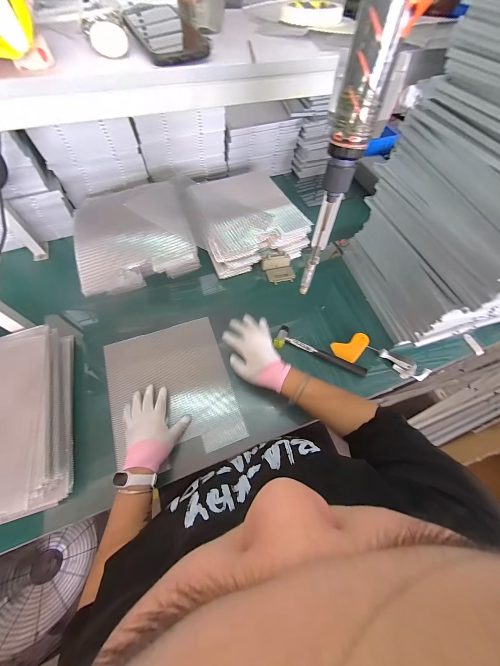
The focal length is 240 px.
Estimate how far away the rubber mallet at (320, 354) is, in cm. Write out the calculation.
Edge pixels: (278, 330), (364, 377)
Real size: about 25.5 cm
Apparent size = sqrt((364 - 278)^2 + (377 - 330)^2) = 98 px
Depth = focal length * real size / apparent size = 240 * 25.5 / 98 = 62.4 cm
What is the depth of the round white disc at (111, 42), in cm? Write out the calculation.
Edge pixels: (88, 39), (128, 39)
Real size: about 5.3 cm
Apparent size = 128 - 88 = 40 px
Depth = focal length * real size / apparent size = 240 * 5.3 / 40 = 31.8 cm
